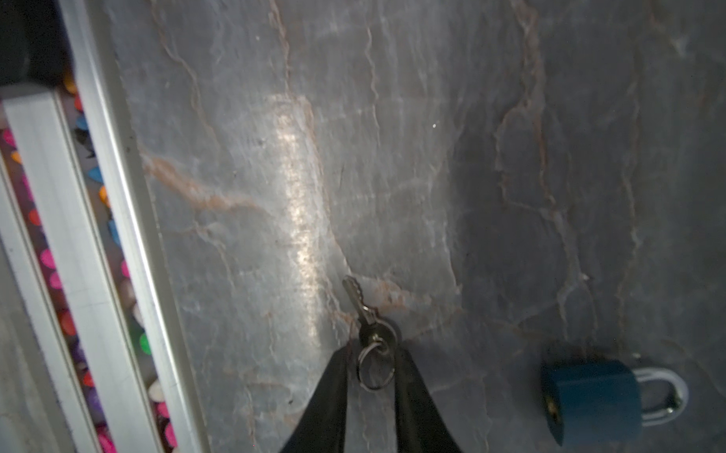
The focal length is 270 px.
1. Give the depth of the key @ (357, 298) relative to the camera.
0.095 m
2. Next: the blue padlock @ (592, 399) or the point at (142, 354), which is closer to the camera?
the blue padlock @ (592, 399)
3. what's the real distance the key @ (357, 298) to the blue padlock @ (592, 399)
0.081 m
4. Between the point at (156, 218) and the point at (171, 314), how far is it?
0.036 m
